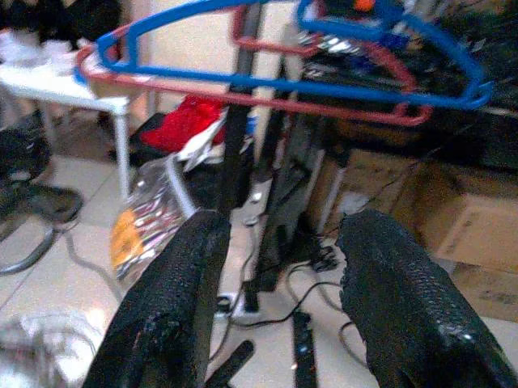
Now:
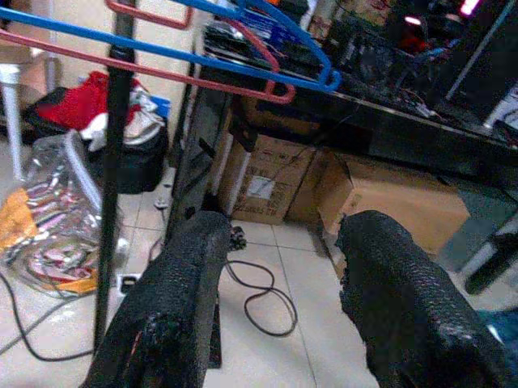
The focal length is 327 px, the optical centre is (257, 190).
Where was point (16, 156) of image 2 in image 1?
[124, 178]
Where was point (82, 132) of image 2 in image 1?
[179, 154]
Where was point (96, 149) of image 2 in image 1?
[190, 169]
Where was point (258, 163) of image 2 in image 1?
[351, 178]
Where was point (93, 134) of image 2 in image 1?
[188, 155]
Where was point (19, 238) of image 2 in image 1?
[127, 256]
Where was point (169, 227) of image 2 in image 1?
[262, 245]
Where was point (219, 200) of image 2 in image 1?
[309, 217]
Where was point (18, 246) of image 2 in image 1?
[127, 263]
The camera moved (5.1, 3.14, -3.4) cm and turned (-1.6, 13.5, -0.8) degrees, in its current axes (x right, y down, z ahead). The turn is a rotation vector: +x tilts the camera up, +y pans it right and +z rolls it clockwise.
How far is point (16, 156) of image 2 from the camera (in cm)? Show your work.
In image 1: (124, 178)
Lens distortion: small
Corrected for the turn = (124, 178) rotated by (1.6, -13.5, 0.8) degrees = (23, 164)
Parallax in y = 164 - 156 = 8 px, too small to triangulate
Estimated depth ≈ 114.7 cm
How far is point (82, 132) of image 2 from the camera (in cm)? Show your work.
In image 1: (179, 154)
Lens distortion: small
Corrected for the turn = (179, 154) rotated by (1.6, -13.5, 0.8) degrees = (91, 139)
Parallax in x = 91 - 82 = 9 px, too small to triangulate
Estimated depth ≈ 115.9 cm
